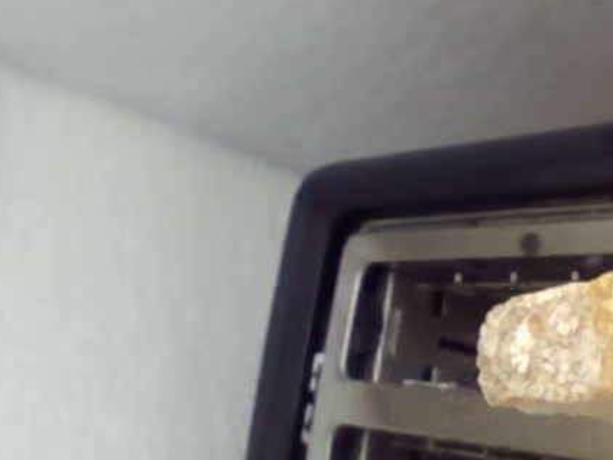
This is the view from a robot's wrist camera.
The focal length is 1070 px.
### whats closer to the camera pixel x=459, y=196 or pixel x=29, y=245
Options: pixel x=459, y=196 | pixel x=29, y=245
pixel x=459, y=196

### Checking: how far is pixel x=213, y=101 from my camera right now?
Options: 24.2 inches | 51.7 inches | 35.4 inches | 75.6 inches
24.2 inches

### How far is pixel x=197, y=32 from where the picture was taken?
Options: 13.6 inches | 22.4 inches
22.4 inches

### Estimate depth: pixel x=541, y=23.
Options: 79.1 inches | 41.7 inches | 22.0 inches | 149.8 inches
22.0 inches

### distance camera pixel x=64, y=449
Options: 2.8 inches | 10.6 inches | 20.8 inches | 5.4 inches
20.8 inches

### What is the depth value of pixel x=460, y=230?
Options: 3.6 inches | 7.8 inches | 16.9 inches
16.9 inches

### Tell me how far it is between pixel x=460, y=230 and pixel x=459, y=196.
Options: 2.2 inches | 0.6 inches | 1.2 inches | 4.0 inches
0.6 inches

